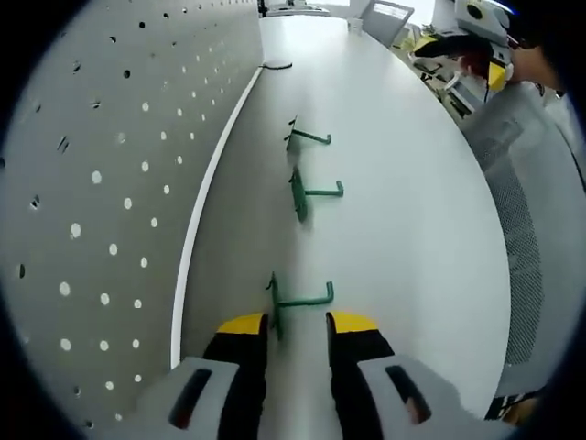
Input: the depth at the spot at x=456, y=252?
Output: 0.135 m
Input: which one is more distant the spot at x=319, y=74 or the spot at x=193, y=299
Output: the spot at x=319, y=74
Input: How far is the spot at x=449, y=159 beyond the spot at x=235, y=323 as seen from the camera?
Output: 0.090 m
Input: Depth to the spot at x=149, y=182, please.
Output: 0.090 m
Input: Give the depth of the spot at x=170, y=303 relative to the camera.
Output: 0.112 m
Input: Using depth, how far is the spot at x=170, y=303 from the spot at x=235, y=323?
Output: 0.064 m
